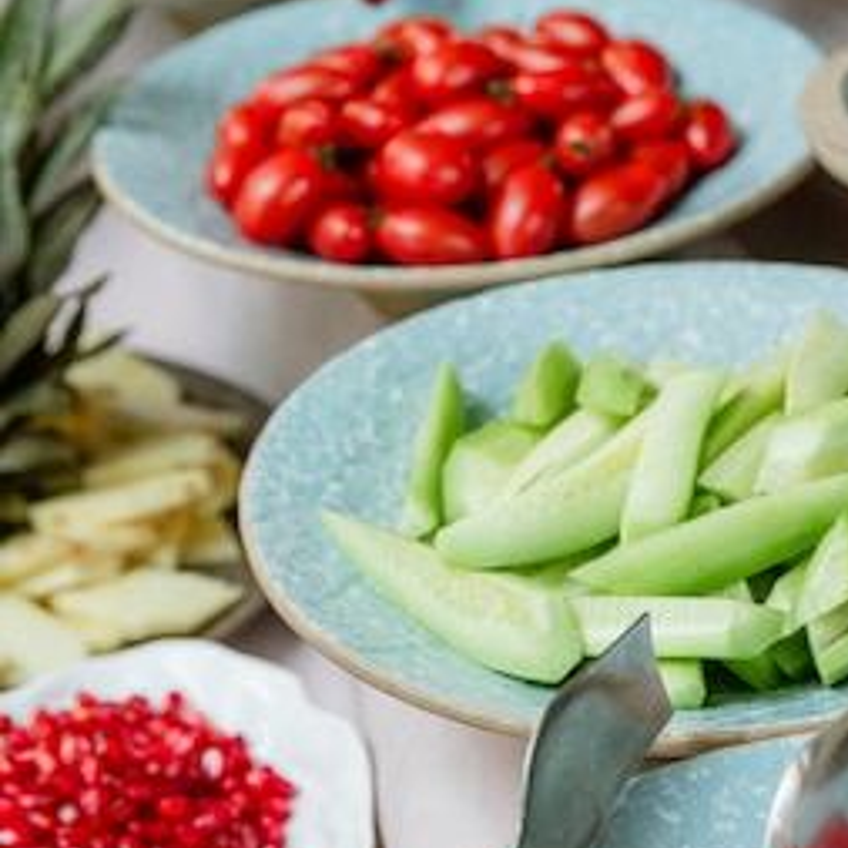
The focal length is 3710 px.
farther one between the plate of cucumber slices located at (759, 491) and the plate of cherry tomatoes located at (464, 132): plate of cherry tomatoes
